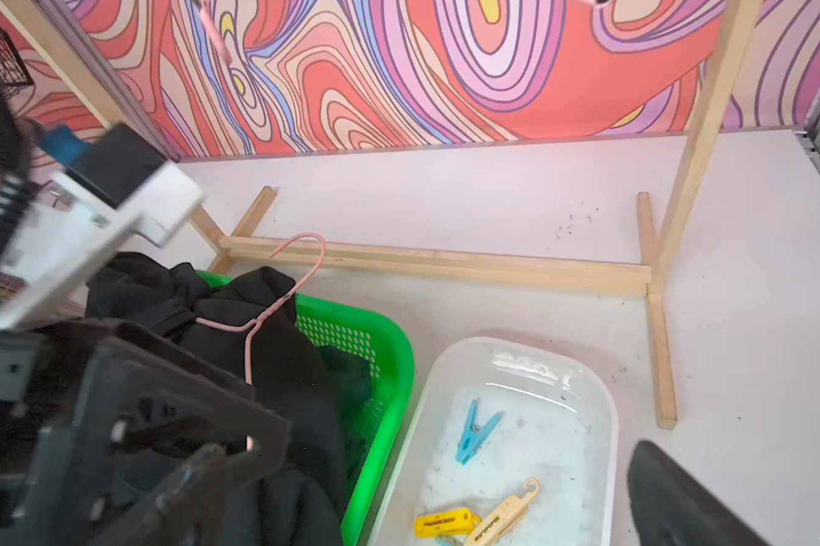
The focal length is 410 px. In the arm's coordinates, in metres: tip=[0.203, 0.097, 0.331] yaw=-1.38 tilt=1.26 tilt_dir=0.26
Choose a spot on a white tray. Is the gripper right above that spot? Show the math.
White tray: at (555, 436)
Where the gripper would land: below the image
Offset right in the image ≈ 0.057 m
Offset up in the image ≈ 0.120 m
Image right, in the arm's axes = (cos(yaw), sin(yaw)) = (cos(-1.38), sin(-1.38)) = (0.190, -0.982)
Image up, in the arm's axes = (-sin(yaw), cos(yaw)) = (0.982, 0.190)
Move = offset right · image right + offset up · image up = 0.057 · (0.190, -0.982) + 0.120 · (0.982, 0.190) = (0.129, -0.033) m
Goal = tip + move = (0.203, 0.097) + (0.129, -0.033) = (0.332, 0.064) m
Distance to move = √(0.129² + (-0.033)²) = 0.133 m
Lined up (within 0.02 m)? 0.133 ≥ 0.02, so no
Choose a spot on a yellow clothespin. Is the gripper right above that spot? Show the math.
Yellow clothespin: at (448, 524)
Where the gripper would land: below the image
Offset right in the image ≈ -0.046 m
Offset up in the image ≈ 0.054 m
Image right, in the arm's axes = (cos(yaw), sin(yaw)) = (cos(-1.38), sin(-1.38)) = (0.190, -0.982)
Image up, in the arm's axes = (-sin(yaw), cos(yaw)) = (0.982, 0.190)
Move = offset right · image right + offset up · image up = -0.046 · (0.190, -0.982) + 0.054 · (0.982, 0.190) = (0.044, 0.055) m
Goal = tip + move = (0.203, 0.097) + (0.044, 0.055) = (0.247, 0.152) m
Distance to move = √(0.044² + 0.055²) = 0.070 m
Lined up (within 0.02 m)? 0.070 ≥ 0.02, so no
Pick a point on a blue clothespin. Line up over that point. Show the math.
Blue clothespin: at (473, 439)
Where the gripper would land: below the image
Offset right in the image ≈ -0.022 m
Offset up in the image ≈ 0.120 m
Image right, in the arm's axes = (cos(yaw), sin(yaw)) = (cos(-1.38), sin(-1.38)) = (0.190, -0.982)
Image up, in the arm's axes = (-sin(yaw), cos(yaw)) = (0.982, 0.190)
Move = offset right · image right + offset up · image up = -0.022 · (0.190, -0.982) + 0.120 · (0.982, 0.190) = (0.114, 0.044) m
Goal = tip + move = (0.203, 0.097) + (0.114, 0.044) = (0.317, 0.141) m
Distance to move = √(0.114² + 0.044²) = 0.122 m
Lined up before the move (within 0.02 m)? 0.122 ≥ 0.02, so no
